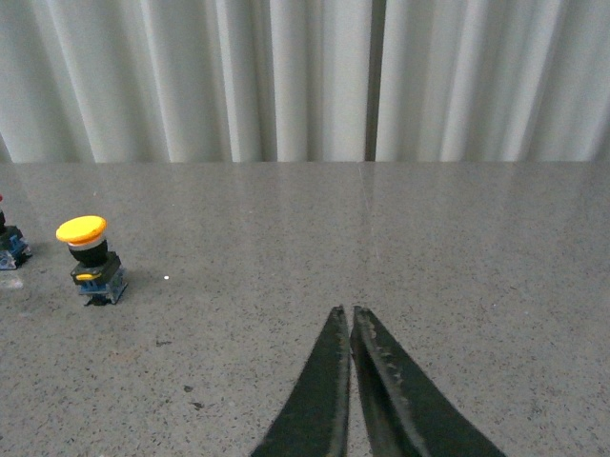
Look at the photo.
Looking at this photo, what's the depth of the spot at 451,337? ~31 cm
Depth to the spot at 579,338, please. ~31 cm
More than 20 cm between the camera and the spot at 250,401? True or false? true
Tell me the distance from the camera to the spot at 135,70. ~66 cm
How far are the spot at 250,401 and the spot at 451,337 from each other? ~17 cm
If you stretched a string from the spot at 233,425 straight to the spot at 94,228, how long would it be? ~20 cm
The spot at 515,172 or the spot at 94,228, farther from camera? the spot at 515,172
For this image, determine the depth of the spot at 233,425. ~25 cm
